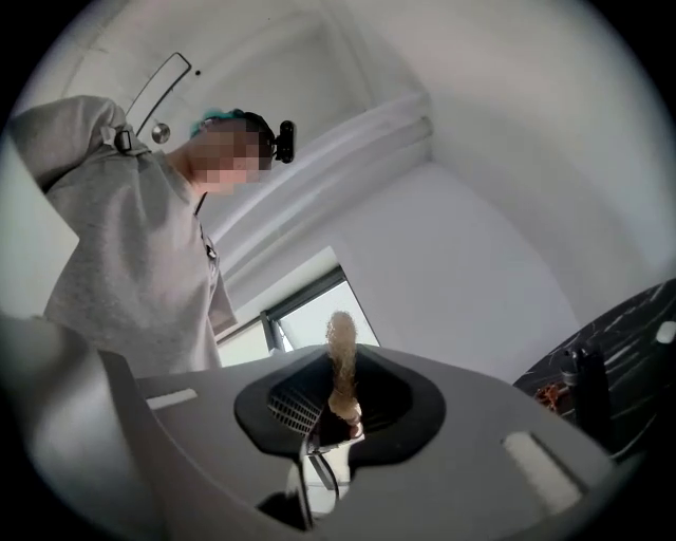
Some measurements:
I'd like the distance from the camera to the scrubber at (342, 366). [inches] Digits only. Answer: 3.7
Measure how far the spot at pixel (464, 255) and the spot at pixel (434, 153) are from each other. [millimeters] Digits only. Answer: 783
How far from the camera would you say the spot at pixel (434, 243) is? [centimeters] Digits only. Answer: 84.9
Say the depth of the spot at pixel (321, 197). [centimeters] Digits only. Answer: 102.7
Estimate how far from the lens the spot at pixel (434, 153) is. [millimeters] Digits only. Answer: 923
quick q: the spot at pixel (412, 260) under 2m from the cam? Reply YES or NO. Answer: YES.
